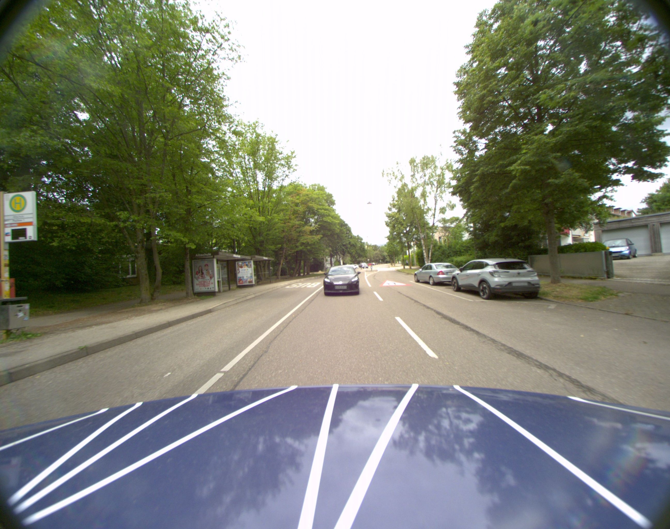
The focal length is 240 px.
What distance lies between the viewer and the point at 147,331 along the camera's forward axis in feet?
19.9

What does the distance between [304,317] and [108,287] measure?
15.6 m

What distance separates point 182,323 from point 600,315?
12.1 m

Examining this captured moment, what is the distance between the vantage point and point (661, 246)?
17352mm

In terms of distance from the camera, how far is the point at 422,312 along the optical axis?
7900 mm

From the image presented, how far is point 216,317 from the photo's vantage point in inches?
325

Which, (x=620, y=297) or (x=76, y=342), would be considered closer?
(x=76, y=342)

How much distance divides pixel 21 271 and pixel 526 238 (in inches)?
1082

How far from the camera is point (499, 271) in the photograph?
842cm

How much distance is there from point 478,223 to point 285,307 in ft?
49.9

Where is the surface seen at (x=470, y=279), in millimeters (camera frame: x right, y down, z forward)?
(5737, 538, 10099)

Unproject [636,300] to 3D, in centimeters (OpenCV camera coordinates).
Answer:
(968, 108, 760)

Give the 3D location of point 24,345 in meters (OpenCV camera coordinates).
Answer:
(-7.26, 1.82, 5.47)

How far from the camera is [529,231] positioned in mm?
15482

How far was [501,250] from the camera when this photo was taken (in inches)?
692

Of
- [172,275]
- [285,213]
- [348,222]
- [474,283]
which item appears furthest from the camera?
[348,222]

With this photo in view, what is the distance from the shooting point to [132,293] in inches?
611

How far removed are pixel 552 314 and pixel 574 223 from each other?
11.8 m

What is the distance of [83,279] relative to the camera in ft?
44.5

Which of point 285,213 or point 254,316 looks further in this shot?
point 285,213

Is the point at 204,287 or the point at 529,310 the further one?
the point at 204,287

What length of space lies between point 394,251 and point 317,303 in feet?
205

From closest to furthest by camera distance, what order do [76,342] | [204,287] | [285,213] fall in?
1. [76,342]
2. [204,287]
3. [285,213]
